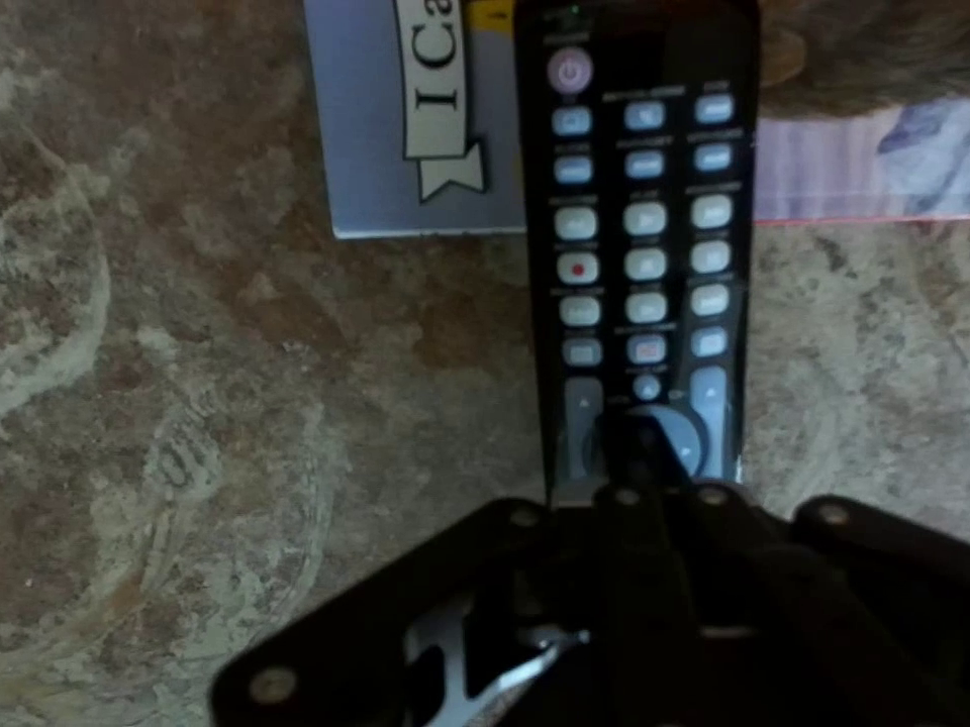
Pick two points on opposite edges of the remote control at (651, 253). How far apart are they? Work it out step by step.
Physical size ≈ 4.5 cm
Edge pixels: (528, 253), (749, 253)
Size in pixels = 749 - 528 = 221 px
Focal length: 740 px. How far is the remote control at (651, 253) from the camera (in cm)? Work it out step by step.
Depth = focal length * physical size / size in pixels = 740 * 4.5 / 221 = 15.1 cm
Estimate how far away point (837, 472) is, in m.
0.204
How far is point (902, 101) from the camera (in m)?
0.165
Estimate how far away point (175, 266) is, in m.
0.185
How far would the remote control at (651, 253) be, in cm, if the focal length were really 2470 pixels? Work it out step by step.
Depth = focal length * physical size / size in pixels = 2470 * 4.5 / 221 = 50.3 cm
